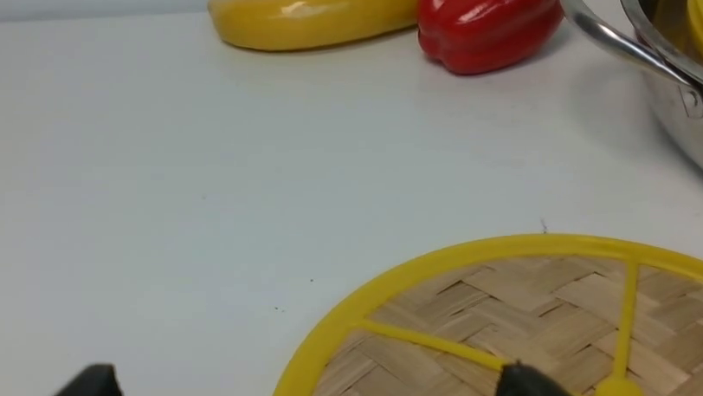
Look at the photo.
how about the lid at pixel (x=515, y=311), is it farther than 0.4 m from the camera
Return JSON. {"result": false}
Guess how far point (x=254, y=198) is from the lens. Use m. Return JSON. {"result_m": 0.363}
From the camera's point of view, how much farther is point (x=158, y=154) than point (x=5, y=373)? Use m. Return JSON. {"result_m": 0.115}
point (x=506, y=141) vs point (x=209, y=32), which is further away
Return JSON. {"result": "point (x=209, y=32)"}
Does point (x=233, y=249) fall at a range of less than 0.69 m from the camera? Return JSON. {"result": true}
